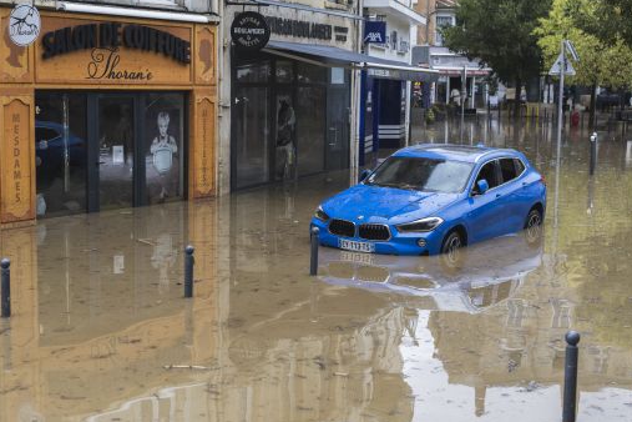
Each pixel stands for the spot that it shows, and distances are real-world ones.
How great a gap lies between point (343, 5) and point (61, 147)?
11.0 meters

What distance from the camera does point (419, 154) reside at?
15.9m

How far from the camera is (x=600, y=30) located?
1324 inches

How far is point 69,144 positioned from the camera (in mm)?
17208

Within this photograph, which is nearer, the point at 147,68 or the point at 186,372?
the point at 186,372

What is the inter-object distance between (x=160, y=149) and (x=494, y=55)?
37.3 meters

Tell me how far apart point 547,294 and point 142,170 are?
9270 mm

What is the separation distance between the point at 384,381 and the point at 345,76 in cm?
1940

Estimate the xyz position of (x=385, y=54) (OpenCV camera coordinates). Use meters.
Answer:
(2.36, -5.29, 33.91)

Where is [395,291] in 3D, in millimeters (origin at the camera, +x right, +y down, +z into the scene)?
(954, 962, 11967)

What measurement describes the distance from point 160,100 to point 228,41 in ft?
7.19

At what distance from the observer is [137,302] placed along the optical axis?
1122 centimetres

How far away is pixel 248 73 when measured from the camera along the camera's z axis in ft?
70.7

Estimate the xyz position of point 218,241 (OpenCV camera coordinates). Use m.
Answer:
(-1.50, 0.47, 15.46)

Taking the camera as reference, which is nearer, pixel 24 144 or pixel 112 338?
pixel 112 338

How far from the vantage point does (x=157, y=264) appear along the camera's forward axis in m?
13.5

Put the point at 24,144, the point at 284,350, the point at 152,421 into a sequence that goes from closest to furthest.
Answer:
the point at 152,421 → the point at 284,350 → the point at 24,144

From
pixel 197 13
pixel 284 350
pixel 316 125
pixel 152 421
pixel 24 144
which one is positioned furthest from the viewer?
pixel 316 125

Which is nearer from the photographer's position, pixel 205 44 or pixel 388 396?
pixel 388 396

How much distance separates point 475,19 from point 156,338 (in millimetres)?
45537

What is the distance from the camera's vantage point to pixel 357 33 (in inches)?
1058

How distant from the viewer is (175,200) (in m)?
19.8

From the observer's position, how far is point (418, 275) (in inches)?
510
